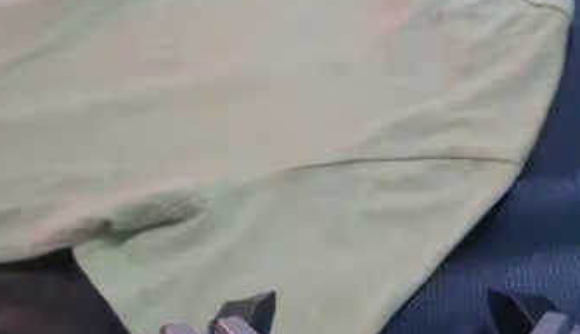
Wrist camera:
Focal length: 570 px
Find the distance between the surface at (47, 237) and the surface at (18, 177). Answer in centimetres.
About 7.3 centimetres apart.
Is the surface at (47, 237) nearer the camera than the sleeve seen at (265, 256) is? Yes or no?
No
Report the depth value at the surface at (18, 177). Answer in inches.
I'd estimate 15.3 inches.
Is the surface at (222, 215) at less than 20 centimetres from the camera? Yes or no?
No
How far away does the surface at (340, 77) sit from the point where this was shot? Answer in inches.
That's 14.2 inches.
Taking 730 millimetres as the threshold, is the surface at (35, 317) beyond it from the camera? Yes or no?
No
